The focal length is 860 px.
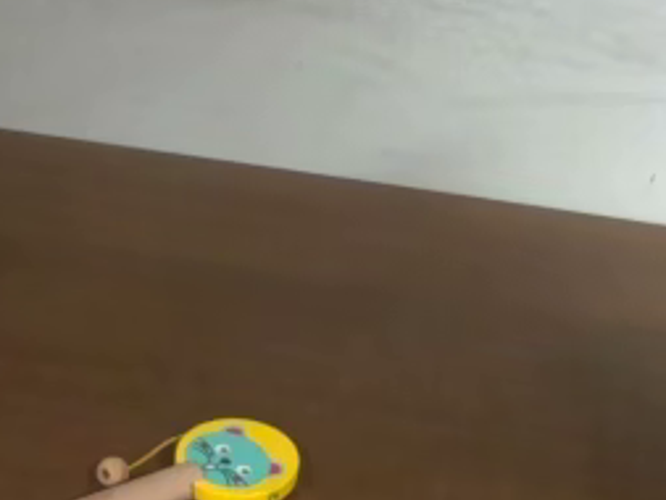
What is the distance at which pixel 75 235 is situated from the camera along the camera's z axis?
20.53 inches

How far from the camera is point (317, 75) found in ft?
1.993

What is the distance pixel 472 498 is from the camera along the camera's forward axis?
0.348 m

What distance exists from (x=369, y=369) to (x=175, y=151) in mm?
292

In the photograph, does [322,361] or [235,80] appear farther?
[235,80]

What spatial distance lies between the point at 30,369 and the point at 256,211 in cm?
21.0

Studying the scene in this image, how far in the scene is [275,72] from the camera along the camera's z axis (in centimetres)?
61.1

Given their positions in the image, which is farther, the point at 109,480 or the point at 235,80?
the point at 235,80

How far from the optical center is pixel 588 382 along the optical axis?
0.431m

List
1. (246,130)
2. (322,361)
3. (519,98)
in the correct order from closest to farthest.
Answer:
(322,361) → (519,98) → (246,130)

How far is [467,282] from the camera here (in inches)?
20.25

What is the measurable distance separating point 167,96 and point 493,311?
29.4 cm

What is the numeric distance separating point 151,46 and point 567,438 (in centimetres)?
40.0

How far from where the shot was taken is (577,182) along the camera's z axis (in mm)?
614

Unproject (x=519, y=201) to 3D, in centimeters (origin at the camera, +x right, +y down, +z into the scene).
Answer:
(13.8, -3.5, 62.7)

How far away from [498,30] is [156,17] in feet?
0.767

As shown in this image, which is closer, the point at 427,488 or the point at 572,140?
the point at 427,488

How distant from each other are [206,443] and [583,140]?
1.230ft

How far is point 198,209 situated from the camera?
1.870ft

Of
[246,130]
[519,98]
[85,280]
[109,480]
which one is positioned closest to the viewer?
[109,480]

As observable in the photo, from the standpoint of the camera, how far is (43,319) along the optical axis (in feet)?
1.445

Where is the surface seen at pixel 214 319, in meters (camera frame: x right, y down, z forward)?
(-0.062, 0.037, 0.454)

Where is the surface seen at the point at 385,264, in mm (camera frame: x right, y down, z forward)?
(33, 9, 526)
